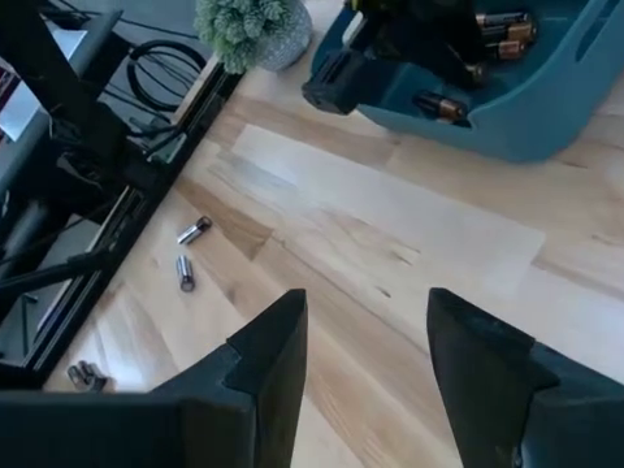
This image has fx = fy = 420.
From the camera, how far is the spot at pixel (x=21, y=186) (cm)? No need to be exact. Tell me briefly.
The depth of the spot at pixel (x=21, y=186) is 90 centimeters.

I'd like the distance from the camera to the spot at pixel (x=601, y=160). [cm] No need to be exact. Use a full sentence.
The distance from the camera to the spot at pixel (x=601, y=160) is 23 centimeters.

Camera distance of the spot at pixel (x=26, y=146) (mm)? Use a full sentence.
From the viewpoint of this photo, the spot at pixel (x=26, y=146) is 888 millimeters away.

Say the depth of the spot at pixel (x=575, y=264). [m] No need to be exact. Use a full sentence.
Seen from the camera, the spot at pixel (x=575, y=264) lies at a depth of 0.22 meters.

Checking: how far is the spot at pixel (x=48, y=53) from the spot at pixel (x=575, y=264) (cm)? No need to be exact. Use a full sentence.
The spot at pixel (x=575, y=264) lies at a distance from the spot at pixel (x=48, y=53) of about 50 centimeters.

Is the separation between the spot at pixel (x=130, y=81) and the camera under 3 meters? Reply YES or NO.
YES

